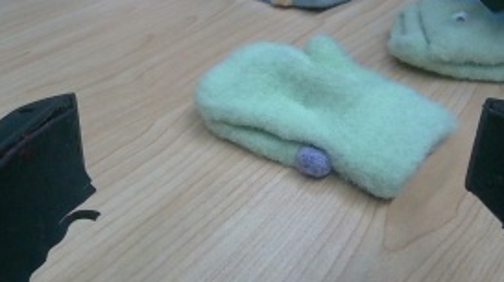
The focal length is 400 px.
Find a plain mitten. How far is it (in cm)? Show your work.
Position in the image: (322, 117)
Edge pixels: (220, 63), (427, 156)
Size in pixels = √((427 - 220)² + (156 - 63)²) = 227 px
True size ≈ 10.6 cm
Distance = focal length · true size / size in pixels = 400 · 10.6 / 227 = 18.7 cm
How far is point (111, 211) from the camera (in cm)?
16.9
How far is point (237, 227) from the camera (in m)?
0.157
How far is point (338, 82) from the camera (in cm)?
20.1
